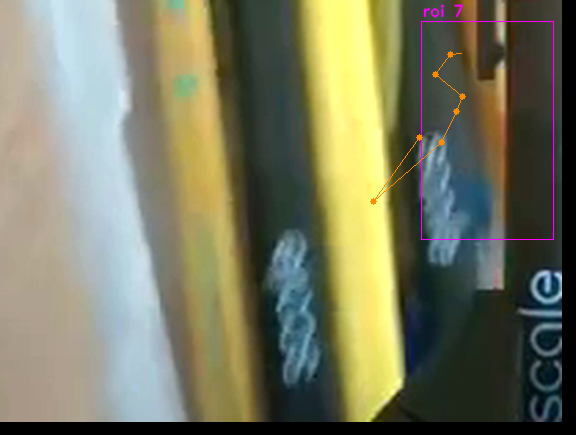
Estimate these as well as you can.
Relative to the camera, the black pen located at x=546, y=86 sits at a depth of 3.8 inches.
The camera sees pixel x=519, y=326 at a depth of 3.7 inches.
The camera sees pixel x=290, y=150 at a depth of 4.9 inches.
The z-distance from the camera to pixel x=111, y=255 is 5.0 inches.
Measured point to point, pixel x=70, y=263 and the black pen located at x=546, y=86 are 2.6 inches apart.
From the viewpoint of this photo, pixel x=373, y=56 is 5.2 inches away.
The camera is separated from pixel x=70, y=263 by 5.0 inches.
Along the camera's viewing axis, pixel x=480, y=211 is 5.4 inches out.
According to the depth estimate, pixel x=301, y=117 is 5.0 inches from the camera.
